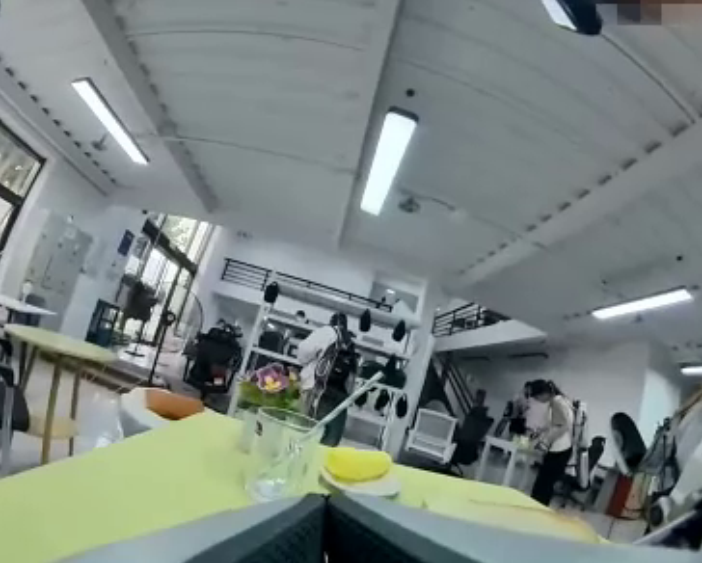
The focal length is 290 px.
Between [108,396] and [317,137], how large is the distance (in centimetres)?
345.1

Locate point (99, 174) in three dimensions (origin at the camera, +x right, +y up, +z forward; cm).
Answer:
(-348.3, 173.8, 334.1)

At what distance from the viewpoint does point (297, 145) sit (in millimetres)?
2737

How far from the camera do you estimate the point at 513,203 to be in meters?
2.634

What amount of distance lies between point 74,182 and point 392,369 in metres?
4.868

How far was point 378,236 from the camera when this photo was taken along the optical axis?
396.8cm

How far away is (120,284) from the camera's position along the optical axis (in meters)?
4.044

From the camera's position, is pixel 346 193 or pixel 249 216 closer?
pixel 346 193

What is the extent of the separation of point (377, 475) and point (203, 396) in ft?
10.845

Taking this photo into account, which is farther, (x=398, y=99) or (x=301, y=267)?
(x=301, y=267)

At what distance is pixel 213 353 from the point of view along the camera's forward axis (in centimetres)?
328.3

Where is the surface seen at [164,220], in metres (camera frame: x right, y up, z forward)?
(-3.073, 1.150, 4.435)

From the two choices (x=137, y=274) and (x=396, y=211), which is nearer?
(x=396, y=211)

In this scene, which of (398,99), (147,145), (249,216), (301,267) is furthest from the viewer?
(301,267)

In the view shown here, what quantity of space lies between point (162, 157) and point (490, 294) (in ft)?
15.779

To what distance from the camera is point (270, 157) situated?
2962 millimetres

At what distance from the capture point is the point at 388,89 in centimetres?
199.8

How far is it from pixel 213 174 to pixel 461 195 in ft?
9.340

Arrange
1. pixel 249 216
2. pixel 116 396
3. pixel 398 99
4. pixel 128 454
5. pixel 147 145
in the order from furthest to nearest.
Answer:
pixel 249 216
pixel 147 145
pixel 116 396
pixel 398 99
pixel 128 454

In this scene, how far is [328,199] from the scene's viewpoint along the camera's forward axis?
3.439m

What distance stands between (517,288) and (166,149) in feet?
15.488

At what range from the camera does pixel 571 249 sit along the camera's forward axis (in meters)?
2.827

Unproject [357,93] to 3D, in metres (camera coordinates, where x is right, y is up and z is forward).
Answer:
(0.068, 1.400, 2.079)
